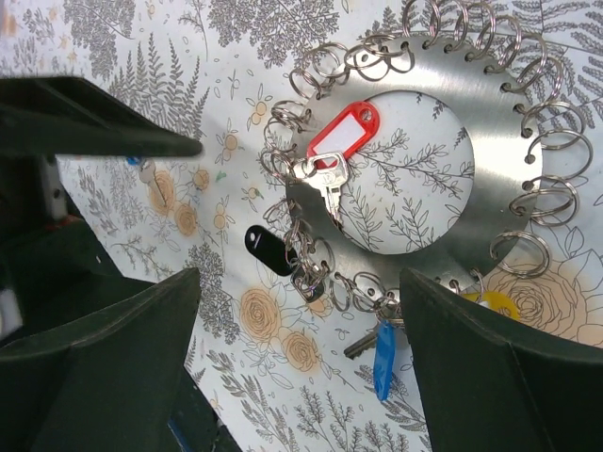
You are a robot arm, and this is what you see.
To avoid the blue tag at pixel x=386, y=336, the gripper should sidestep left.
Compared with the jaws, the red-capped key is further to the right in the image.
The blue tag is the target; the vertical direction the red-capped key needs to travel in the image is down.
